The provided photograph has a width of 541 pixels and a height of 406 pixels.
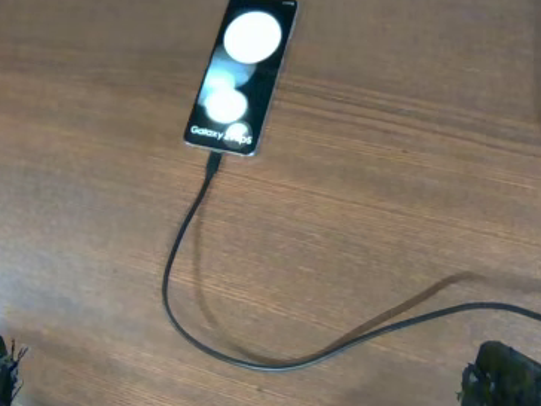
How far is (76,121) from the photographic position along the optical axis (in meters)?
0.473

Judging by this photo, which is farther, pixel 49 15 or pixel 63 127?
pixel 49 15

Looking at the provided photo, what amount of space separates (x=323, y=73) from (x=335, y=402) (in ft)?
0.916

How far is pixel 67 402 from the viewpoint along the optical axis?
401 mm

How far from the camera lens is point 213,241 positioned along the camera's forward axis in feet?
1.372

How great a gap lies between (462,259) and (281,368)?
0.164 m

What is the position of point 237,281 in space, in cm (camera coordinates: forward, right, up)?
(40.6, -2.9, -6.6)

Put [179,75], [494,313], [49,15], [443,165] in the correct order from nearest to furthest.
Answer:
[494,313], [443,165], [179,75], [49,15]

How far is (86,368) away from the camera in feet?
1.332

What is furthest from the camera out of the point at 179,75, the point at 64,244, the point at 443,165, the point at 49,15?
the point at 49,15

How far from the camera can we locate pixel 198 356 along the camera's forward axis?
39.5 centimetres

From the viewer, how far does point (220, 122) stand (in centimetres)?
44.1

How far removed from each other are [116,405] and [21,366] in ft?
0.317

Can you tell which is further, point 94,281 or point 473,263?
point 94,281

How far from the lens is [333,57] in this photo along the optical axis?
447mm

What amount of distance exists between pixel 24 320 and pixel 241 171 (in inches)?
9.33

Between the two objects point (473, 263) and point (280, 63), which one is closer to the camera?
point (473, 263)

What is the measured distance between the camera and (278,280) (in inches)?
15.78

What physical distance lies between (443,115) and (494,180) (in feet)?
0.224

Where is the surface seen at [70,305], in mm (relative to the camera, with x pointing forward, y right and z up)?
(422, -178, -91)

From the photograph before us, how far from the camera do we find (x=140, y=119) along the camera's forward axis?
462mm

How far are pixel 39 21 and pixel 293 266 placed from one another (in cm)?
39.3

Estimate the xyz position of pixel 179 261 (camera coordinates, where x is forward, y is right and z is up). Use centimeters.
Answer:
(41.8, -8.0, -5.0)
